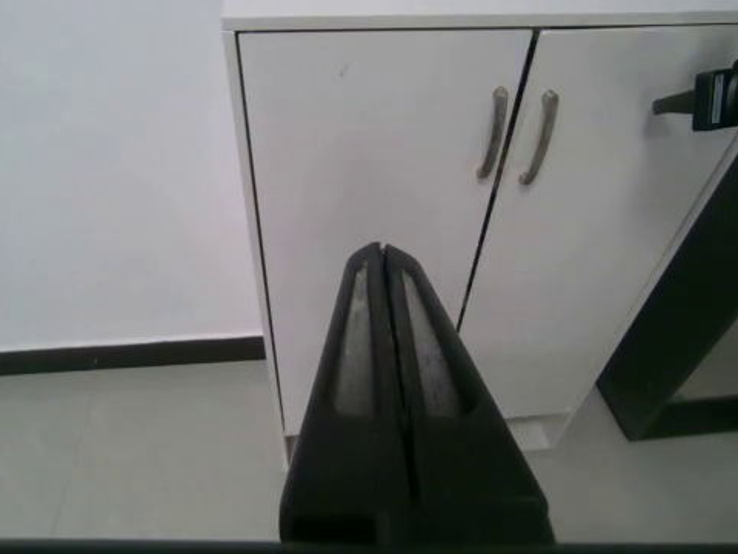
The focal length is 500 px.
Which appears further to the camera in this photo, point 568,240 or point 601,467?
point 601,467

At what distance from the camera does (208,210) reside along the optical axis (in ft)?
2.53

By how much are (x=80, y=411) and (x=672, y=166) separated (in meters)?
1.00

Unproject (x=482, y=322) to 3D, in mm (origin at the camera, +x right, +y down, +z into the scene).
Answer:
(140, 57, 641)

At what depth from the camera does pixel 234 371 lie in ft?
3.27

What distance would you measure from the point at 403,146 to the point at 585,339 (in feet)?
1.37

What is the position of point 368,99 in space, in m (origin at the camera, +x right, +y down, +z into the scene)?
(-0.001, -0.144, 0.412)

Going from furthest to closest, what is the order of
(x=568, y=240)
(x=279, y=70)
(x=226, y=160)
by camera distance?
(x=226, y=160)
(x=568, y=240)
(x=279, y=70)

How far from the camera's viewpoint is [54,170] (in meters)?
0.69

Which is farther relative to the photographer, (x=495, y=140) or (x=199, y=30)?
(x=199, y=30)

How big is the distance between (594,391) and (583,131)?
2.302 feet

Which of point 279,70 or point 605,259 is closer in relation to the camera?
point 279,70

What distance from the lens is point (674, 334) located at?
2.687ft

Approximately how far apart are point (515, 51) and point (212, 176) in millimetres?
476

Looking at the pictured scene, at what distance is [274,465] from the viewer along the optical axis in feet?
2.85

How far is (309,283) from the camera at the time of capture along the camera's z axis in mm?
539

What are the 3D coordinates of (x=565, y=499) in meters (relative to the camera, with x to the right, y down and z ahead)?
(0.333, 0.379, 0.873)

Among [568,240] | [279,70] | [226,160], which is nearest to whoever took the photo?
[279,70]

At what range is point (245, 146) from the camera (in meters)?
0.41

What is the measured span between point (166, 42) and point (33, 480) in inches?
29.29

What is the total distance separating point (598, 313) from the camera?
66.9 centimetres

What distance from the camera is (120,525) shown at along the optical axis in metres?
0.78

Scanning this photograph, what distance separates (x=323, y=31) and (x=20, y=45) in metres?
0.45
